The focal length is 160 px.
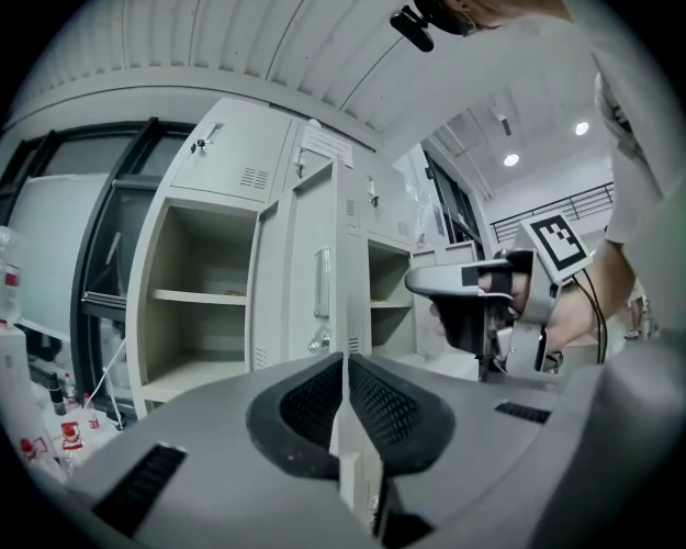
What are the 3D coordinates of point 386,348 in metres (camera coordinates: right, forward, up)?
(0.218, 0.769, -0.371)

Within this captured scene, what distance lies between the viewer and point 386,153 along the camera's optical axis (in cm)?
141.6

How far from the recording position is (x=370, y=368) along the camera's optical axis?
0.284 feet

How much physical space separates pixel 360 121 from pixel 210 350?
2.10m

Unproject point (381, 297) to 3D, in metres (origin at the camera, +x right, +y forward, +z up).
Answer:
(0.199, 0.839, -0.117)

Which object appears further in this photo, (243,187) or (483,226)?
(483,226)

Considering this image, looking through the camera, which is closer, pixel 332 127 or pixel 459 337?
pixel 459 337

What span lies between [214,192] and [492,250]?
6.19 metres

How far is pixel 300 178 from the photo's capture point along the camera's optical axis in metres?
0.45

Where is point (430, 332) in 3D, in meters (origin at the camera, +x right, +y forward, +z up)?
(0.346, 0.588, -0.229)

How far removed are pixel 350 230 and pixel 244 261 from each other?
0.48 m

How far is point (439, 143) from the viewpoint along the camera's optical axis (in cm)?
313.4

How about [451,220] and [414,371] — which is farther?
[451,220]

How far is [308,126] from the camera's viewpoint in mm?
506

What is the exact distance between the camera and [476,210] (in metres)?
4.32

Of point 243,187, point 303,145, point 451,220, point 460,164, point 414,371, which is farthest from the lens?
point 460,164

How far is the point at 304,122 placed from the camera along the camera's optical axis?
501 mm

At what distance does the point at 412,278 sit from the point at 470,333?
102 mm

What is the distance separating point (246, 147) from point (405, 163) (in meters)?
2.06

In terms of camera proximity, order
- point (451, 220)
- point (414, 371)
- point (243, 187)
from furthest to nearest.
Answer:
point (451, 220) → point (243, 187) → point (414, 371)

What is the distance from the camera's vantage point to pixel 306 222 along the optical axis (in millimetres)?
268

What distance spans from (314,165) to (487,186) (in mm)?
7001

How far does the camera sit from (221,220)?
39.3 centimetres
